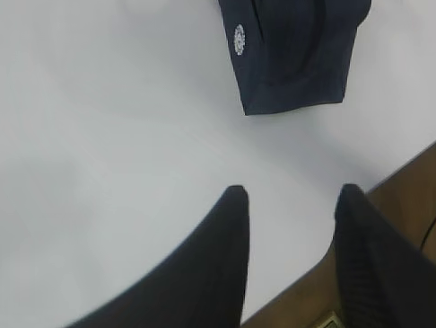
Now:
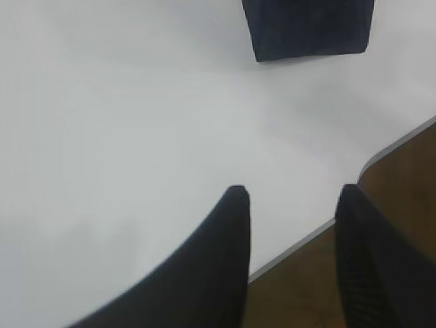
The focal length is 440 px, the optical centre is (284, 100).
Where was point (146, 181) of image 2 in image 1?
[153, 240]
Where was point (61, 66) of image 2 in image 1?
[61, 123]
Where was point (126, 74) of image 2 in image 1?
[123, 129]
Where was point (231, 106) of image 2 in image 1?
[224, 161]
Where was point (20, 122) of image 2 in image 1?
[30, 184]
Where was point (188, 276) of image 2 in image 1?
on the gripper
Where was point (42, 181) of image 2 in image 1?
[59, 243]
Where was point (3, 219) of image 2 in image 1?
[28, 283]
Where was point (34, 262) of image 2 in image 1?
[62, 322]
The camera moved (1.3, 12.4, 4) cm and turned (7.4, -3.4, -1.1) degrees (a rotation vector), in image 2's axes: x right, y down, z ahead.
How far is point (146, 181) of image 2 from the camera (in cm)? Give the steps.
In image 1: (153, 240)
Lens distortion: small
Corrected for the turn = (153, 240) rotated by (-7.4, 3.4, 1.1) degrees = (172, 300)
Parallax in y = 300 - 181 = 119 px
Pixels from centre = 300 - 100 = 200 px
Depth = (focal length · move down - pixels from centre · move ahead) / parallax = (440 · 12.4 - 200 · 4) / 119 = (5456 - 800) / 119 = 4656 / 119 = 39.1 cm
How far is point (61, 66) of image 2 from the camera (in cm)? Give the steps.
In image 1: (61, 123)
Lens distortion: small
Corrected for the turn = (61, 123) rotated by (-7.4, 3.4, 1.1) degrees = (89, 175)
Parallax in y = 175 - 66 = 109 px
Pixels from centre = 175 - 100 = 75 px
Depth = (focal length · move down - pixels from centre · move ahead) / parallax = (440 · 12.4 - 75 · 4) / 109 = (5456 - 300) / 109 = 5156 / 109 = 47.3 cm
